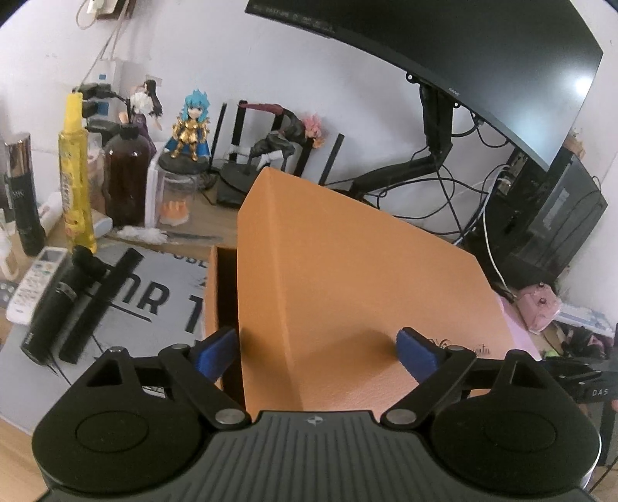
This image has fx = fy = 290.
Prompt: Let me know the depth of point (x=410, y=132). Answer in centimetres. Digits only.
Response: 59.8

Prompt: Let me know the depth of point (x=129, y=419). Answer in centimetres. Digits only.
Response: 5.1

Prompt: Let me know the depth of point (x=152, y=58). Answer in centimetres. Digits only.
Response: 41.2

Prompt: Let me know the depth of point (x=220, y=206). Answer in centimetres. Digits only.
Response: 49.4

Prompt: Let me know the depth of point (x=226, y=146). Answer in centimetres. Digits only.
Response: 56.0

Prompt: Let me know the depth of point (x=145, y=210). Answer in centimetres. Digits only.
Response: 36.4

